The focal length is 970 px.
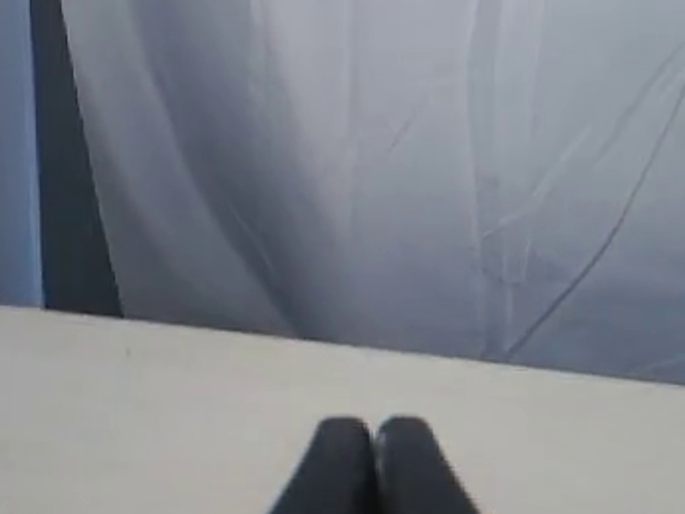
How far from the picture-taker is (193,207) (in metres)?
0.995

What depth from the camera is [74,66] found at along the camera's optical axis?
3.138 ft

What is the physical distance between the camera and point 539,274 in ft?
3.092

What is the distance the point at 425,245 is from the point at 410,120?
12.7 centimetres

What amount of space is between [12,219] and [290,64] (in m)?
0.382

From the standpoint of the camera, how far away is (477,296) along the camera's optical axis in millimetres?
961

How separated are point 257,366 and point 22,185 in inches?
17.79

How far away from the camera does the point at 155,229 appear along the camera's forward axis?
101.4 cm

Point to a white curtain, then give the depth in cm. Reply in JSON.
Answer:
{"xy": [568, 90], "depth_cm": 86.7}

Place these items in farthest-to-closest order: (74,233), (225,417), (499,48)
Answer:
(74,233) > (499,48) > (225,417)

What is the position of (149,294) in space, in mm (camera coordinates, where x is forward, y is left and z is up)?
(1049, 205, -40)

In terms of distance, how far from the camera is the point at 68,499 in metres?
0.574

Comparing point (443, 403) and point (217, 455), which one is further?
point (443, 403)

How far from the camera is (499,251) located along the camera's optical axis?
939 mm

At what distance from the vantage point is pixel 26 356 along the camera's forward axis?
715 millimetres

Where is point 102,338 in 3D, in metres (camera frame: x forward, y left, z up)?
(0.747, 0.181, -0.061)

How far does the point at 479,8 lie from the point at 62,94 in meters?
0.432

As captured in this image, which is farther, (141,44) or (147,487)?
(141,44)
